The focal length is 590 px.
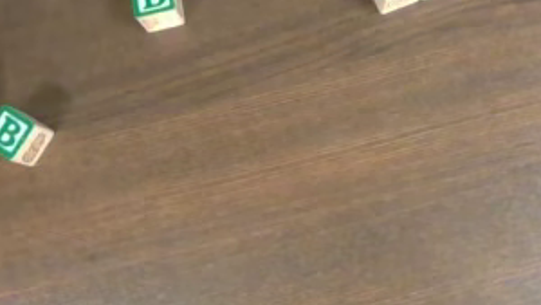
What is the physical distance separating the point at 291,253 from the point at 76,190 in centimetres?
16.0

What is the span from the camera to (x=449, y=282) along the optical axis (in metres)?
0.386

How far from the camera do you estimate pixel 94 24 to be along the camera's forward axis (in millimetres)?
443

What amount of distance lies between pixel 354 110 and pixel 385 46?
2.06 inches

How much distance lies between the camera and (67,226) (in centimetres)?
42.0

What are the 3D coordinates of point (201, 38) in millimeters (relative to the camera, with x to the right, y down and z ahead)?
(-52, -85, 431)

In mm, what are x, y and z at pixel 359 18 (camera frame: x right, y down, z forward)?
(65, -97, 420)

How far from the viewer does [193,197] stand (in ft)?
1.355

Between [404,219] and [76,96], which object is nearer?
[404,219]

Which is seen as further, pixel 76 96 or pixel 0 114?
pixel 76 96

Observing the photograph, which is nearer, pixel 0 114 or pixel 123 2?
pixel 0 114

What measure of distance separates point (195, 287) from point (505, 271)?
20.2cm

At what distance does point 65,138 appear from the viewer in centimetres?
43.0

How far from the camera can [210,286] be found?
15.85 inches

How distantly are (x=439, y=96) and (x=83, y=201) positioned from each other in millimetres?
261

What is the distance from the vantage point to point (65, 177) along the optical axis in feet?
1.396

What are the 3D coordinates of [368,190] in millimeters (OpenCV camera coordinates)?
(66, 25, 400)

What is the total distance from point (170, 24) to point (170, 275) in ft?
0.590

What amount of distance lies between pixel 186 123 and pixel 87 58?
95mm

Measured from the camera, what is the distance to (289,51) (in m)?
0.422

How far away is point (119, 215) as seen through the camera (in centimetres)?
41.7
